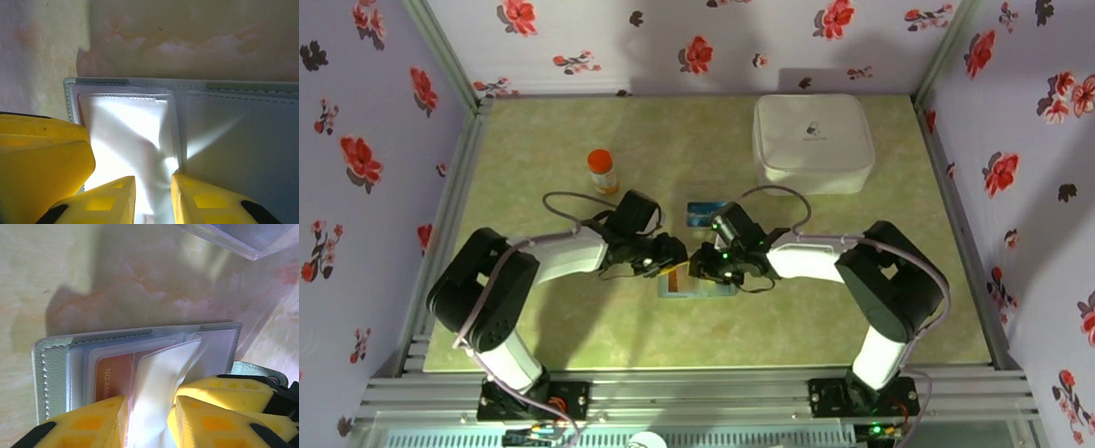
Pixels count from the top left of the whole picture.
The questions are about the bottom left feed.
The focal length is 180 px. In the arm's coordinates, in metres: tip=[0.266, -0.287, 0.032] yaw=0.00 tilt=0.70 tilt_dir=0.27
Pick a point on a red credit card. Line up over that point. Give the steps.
Red credit card: at (114, 373)
Spot straight below the gripper: (141, 385)
Error right in the image ~ -0.016 m
Error up in the image ~ 0.014 m
Image right, in the arm's axes = (cos(yaw), sin(yaw)) = (cos(0.00), sin(0.00)) = (1.000, 0.000)
Image up, in the arm's axes = (-sin(yaw), cos(yaw)) = (0.000, 1.000)
Move = error right * image right + error up * image up = -0.016 * (1.000, 0.000) + 0.014 * (0.000, 1.000) = (-0.016, 0.014) m
Goal = tip + move = (0.266, -0.287) + (-0.016, 0.014) = (0.250, -0.273) m
Length of the move = sqrt((-0.016)**2 + 0.014**2) = 0.021 m
Lined up already (within 0.02 m)? 0.021 >= 0.02, so no
